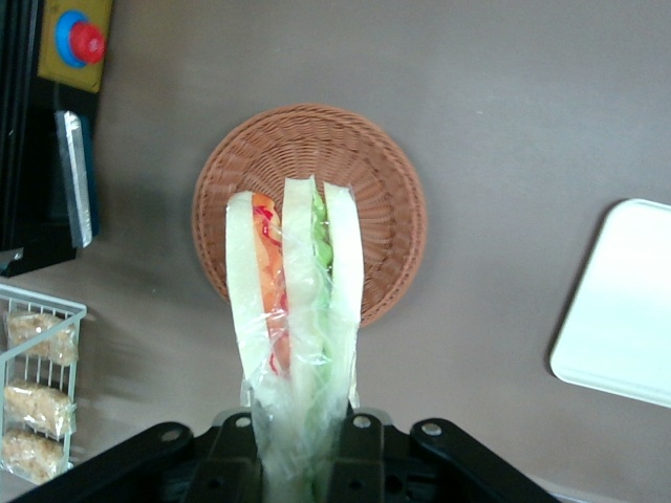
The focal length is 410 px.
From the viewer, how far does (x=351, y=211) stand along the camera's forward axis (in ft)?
0.560

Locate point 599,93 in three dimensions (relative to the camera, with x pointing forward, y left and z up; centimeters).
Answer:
(49.3, -31.8, 19.9)

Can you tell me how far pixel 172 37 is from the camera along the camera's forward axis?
1.697ft

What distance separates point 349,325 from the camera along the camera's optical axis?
143 millimetres

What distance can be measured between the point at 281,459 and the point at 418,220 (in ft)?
1.340

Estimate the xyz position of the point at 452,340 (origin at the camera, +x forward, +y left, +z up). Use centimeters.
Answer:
(58.1, -16.3, -11.9)

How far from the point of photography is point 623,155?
1.660 feet

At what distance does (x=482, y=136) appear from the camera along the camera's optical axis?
51.5cm

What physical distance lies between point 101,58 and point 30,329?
390 millimetres

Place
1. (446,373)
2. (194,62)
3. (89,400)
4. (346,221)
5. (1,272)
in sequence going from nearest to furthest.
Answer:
(346,221), (1,272), (194,62), (446,373), (89,400)

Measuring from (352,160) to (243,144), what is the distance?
13.8 centimetres

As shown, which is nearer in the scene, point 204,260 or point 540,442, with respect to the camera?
point 204,260

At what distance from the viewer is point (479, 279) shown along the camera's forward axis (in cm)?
55.7

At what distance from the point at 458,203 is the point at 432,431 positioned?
46.3cm

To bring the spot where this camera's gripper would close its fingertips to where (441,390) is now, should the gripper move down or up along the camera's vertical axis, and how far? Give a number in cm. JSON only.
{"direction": "down", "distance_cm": 14.5}

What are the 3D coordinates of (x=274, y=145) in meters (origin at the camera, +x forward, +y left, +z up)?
(0.527, 0.083, 0.145)

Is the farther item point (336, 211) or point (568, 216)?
point (568, 216)

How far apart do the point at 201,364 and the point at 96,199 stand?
27.9cm

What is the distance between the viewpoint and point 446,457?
0.099 m

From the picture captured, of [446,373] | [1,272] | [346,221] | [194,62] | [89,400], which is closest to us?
[346,221]

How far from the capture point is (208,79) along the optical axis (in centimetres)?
52.5

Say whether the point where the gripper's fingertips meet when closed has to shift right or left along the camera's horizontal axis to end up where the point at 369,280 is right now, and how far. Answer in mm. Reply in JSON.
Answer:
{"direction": "right", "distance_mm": 54}

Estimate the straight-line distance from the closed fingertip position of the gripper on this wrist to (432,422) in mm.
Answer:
64

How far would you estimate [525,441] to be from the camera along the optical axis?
0.608 metres

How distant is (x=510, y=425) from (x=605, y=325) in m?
0.200

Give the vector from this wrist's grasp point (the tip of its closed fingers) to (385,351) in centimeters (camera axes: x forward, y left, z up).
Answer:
(43.0, -8.1, -8.6)
